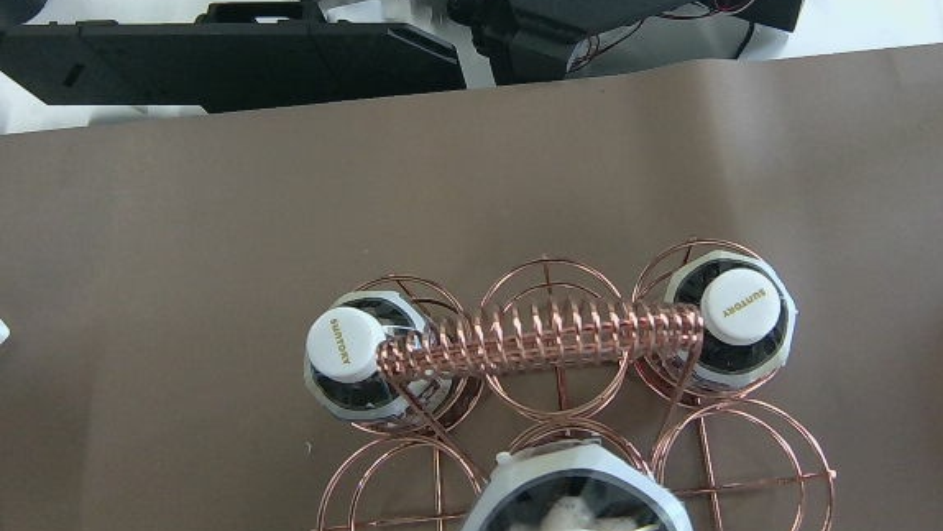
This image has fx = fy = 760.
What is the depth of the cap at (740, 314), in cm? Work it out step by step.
Real size ~ 3.1 cm
Edges: (740, 268), (740, 344)
Size in pixels = 344 - 268 = 76 px
Depth = focal length * real size / size in pixels = 760 * 3.1 / 76 = 31.0 cm
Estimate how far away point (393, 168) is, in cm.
58.6
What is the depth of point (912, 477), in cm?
48.1
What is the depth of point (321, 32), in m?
0.584
